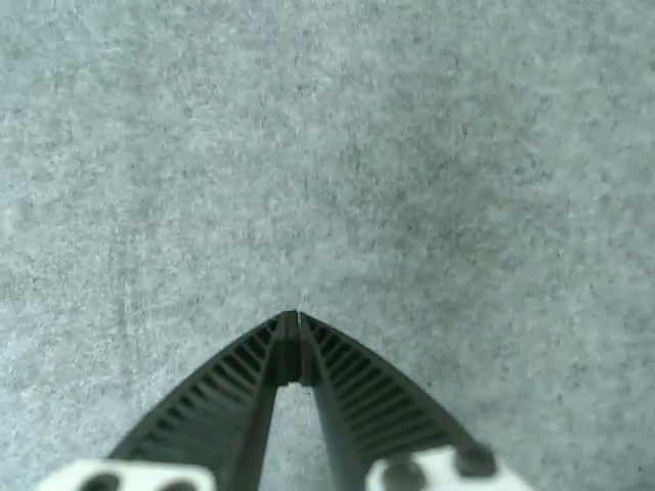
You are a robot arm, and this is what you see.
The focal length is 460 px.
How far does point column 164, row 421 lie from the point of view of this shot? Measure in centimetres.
Estimated at 8.8 centimetres.
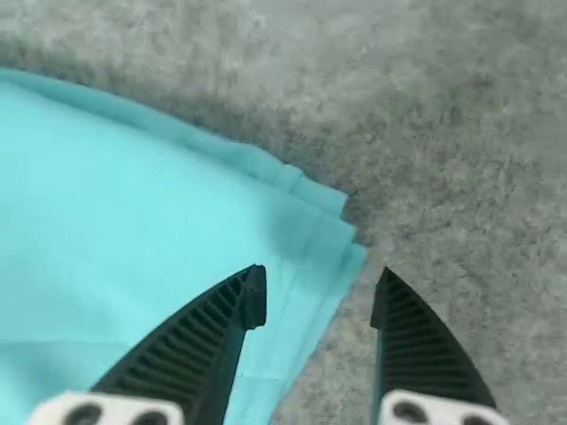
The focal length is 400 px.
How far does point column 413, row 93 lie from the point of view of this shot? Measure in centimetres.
Estimated at 16.0 centimetres.
